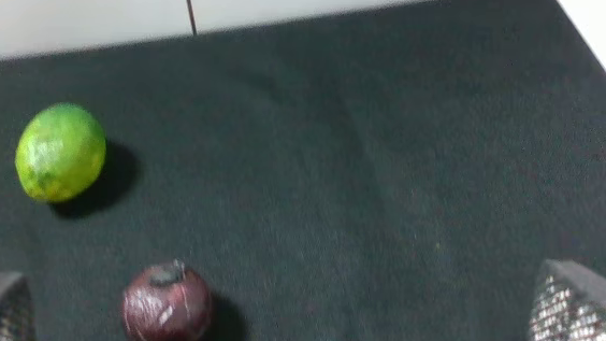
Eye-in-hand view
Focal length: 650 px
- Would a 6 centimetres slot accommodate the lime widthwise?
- nope
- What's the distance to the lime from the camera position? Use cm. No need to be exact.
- 50 centimetres
